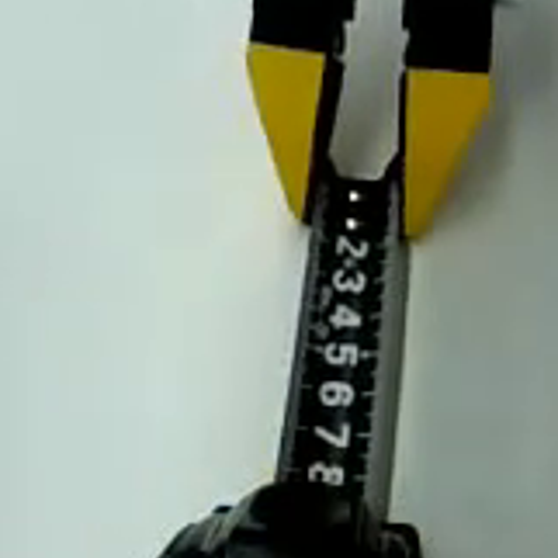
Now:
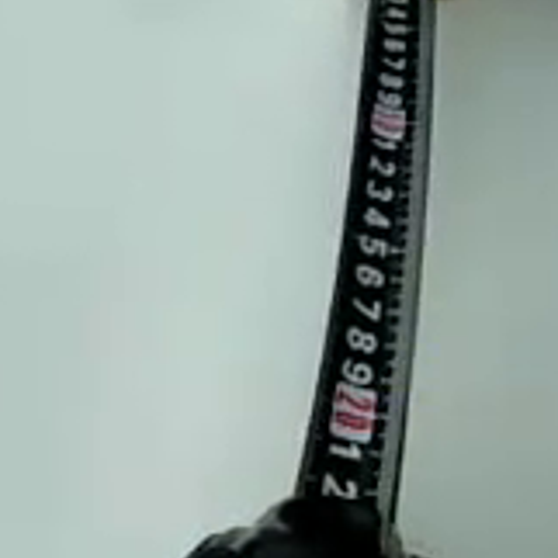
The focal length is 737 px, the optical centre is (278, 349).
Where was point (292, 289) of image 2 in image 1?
[257, 267]
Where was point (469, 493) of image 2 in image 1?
[448, 469]
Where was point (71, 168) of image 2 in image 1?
[26, 155]
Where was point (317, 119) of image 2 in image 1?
hidden
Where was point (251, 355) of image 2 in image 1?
[219, 338]
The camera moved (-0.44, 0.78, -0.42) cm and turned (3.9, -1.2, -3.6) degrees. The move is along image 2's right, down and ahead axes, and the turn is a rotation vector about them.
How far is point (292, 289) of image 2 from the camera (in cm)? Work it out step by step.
In image 1: (257, 267)
Lens distortion: small
With the camera's turn undone = (257, 267) rotated by (-3.9, 1.2, 3.6) degrees = (276, 317)
Shift in y = 317 - 289 = 28 px
Pixels from centre = 317 - 349 = -32 px
Depth = (focal length * move down - pixels from centre * move ahead) / shift = (737 * 0.78 - (-32) * (-0.42)) / 28 = (574.86 - 13.44) / 28 = 561.42 / 28 = 20.1 cm
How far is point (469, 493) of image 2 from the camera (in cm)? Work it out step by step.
In image 1: (448, 469)
Lens distortion: too large to triangulate
Estimated depth ≈ 17.4 cm
